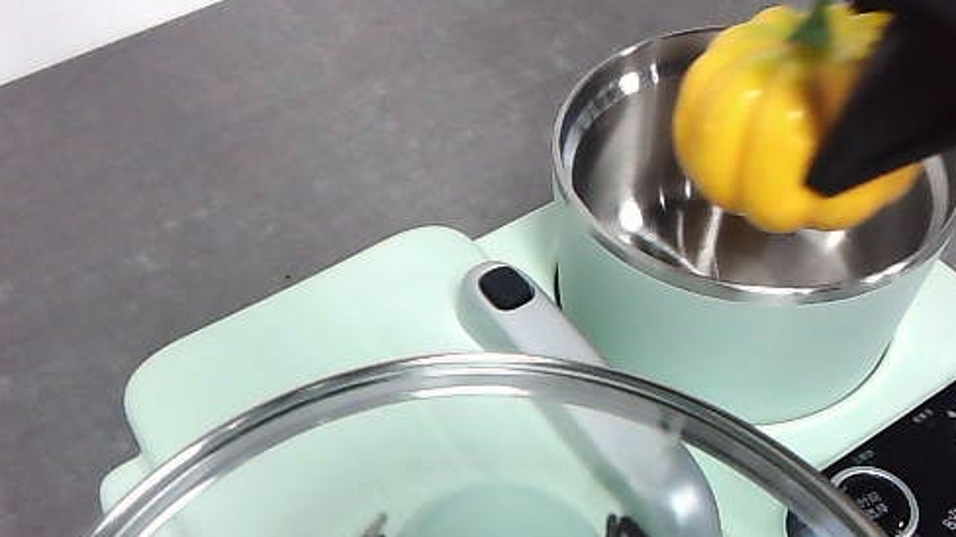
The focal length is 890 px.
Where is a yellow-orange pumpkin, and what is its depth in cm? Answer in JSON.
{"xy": [763, 118], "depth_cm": 28.7}
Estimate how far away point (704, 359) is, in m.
0.342
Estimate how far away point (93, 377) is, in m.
0.475
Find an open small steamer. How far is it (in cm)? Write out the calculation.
Location: (741, 322)
Opposite edges: (552, 138), (901, 316)
Size in the image = √((901 - 552)² + (316 - 138)²) = 392 px
Actual size ≈ 15.2 cm
Depth = focal length · actual size / size in the image = 890 · 15.2 / 392 = 34.5 cm
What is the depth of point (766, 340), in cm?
32.6
